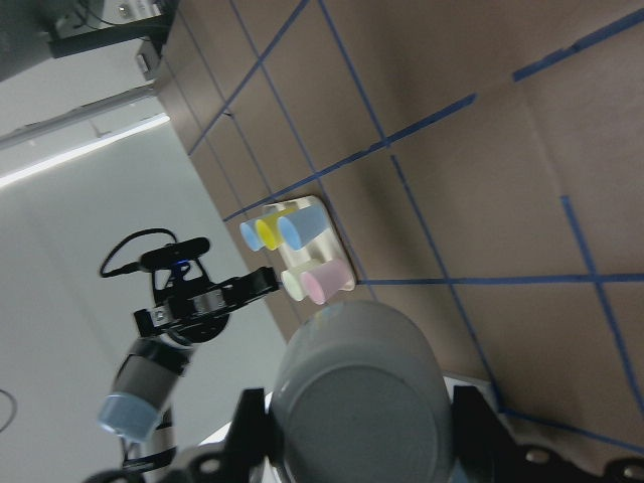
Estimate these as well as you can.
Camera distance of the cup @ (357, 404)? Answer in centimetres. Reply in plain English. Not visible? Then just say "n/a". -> Roughly 13.9 cm from the viewpoint.
